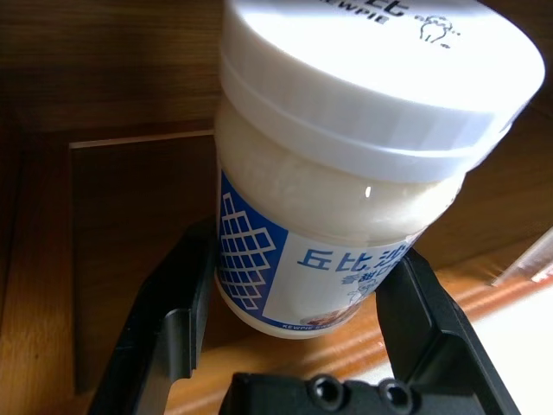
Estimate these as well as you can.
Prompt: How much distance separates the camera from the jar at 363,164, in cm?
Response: Somewhere near 5.3 cm.

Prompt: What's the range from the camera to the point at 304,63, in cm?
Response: Roughly 4.9 cm.

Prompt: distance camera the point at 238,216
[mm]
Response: Depth: 73 mm.

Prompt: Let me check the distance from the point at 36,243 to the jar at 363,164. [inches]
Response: Just about 5.5 in.

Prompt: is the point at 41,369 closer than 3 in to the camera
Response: No

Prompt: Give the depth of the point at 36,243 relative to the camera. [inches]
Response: It's roughly 5.4 in from the lens.

